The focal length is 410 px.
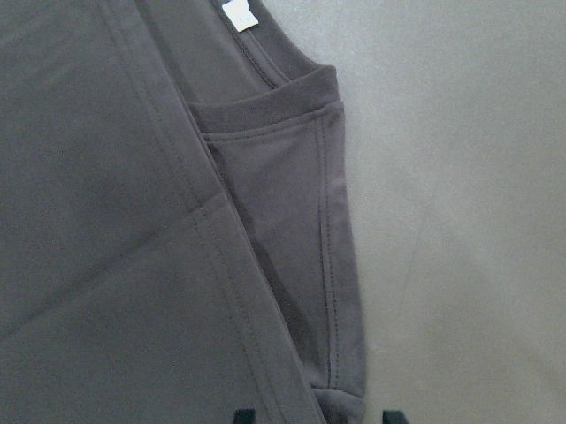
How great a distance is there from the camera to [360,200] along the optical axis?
193mm

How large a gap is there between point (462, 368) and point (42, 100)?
0.254 metres

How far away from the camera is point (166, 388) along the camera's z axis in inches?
7.55

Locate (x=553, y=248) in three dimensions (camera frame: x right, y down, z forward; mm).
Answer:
(117, 17, 177)

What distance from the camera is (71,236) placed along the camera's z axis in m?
0.211

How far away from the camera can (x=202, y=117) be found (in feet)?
0.695

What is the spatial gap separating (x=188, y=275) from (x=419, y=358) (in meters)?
0.112

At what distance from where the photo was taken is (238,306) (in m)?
0.192

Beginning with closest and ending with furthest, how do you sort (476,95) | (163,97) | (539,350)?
(539,350) < (476,95) < (163,97)

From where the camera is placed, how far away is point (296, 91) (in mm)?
204

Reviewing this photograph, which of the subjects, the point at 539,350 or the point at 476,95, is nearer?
the point at 539,350

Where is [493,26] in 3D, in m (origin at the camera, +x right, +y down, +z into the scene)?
(0.102, -0.090, 0.198)

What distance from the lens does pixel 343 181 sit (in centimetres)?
19.5

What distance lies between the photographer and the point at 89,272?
0.207m

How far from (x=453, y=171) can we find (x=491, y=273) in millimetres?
48

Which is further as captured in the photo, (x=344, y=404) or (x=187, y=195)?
(x=187, y=195)

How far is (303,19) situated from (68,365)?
8.34 inches

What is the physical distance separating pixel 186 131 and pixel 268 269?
8.3 cm

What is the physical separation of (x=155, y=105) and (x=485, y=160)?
0.166m

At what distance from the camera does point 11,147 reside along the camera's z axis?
0.743 ft

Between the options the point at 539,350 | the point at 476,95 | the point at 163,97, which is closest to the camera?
the point at 539,350

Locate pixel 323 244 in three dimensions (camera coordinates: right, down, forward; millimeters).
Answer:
(18, 16, 191)

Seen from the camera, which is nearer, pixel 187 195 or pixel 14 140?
pixel 187 195
